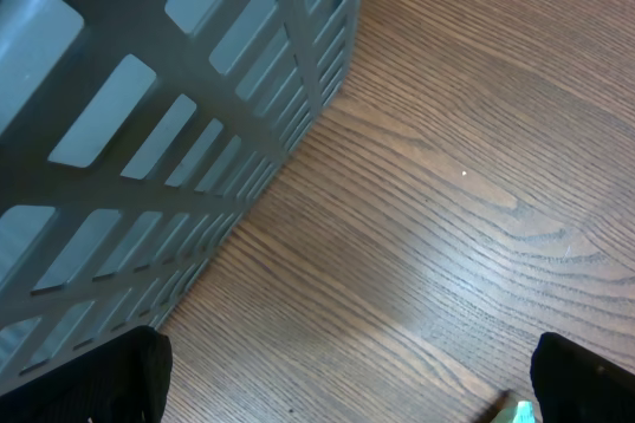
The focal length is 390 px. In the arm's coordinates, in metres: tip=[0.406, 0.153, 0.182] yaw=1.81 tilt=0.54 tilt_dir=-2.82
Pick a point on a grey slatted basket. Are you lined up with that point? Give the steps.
Grey slatted basket: at (121, 143)
Going straight down, the gripper lands at: (357, 281)
Error right in the image ≈ -0.060 m
Error up in the image ≈ 0.052 m
Image right, in the arm's axes = (cos(yaw), sin(yaw)) = (cos(1.81), sin(1.81)) = (-0.237, 0.972)
Image up, in the arm's axes = (-sin(yaw), cos(yaw)) = (-0.972, -0.237)
Move = error right × image right + error up × image up = -0.060 × (-0.237, 0.972) + 0.052 × (-0.972, -0.237) = (-0.036, -0.071) m
Goal = tip + move = (0.406, 0.153) + (-0.036, -0.071) = (0.370, 0.082) m
Distance to move = √((-0.036)² + (-0.071)²) = 0.080 m
Lined up (within 0.02 m)? 0.080 ≥ 0.02, so no
